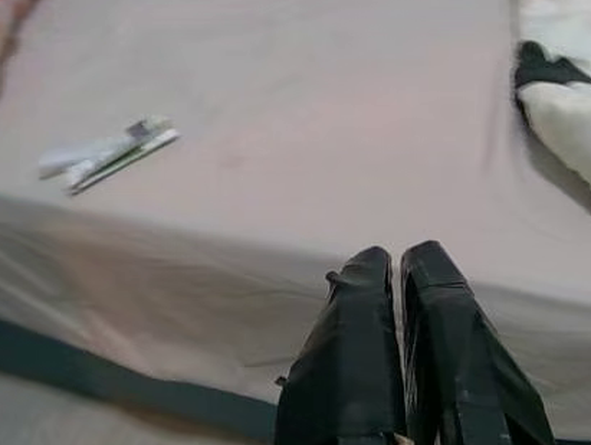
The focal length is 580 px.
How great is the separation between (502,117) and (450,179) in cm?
13.1

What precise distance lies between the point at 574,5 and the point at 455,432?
86.2 cm

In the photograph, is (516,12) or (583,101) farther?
(516,12)

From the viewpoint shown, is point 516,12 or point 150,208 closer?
point 150,208

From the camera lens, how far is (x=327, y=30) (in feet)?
2.888

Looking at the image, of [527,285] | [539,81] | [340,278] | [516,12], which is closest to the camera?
[340,278]

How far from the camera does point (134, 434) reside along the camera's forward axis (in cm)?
91.3

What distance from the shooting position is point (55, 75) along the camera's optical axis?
2.758 feet

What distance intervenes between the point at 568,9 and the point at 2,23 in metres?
0.789

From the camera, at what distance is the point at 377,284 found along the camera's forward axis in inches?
3.36

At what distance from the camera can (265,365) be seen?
0.658 metres

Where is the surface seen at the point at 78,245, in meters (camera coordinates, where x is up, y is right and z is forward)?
(-0.024, -0.232, 0.649)

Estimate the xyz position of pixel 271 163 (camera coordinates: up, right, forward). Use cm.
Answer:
(6.6, -2.6, 65.4)

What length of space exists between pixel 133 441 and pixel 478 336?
3.030 feet

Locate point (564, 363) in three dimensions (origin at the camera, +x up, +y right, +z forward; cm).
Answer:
(-12.3, 23.6, 50.3)

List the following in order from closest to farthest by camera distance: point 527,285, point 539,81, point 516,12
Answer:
point 527,285, point 539,81, point 516,12

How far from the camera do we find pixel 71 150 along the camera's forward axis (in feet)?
2.307

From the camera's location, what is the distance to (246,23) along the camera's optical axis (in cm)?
91.8

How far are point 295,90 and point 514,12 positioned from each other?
1.218 feet

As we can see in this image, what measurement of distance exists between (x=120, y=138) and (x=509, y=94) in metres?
0.474

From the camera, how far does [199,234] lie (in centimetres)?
59.3

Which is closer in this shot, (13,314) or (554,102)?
(554,102)

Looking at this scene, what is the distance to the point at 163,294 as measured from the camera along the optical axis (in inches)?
25.44
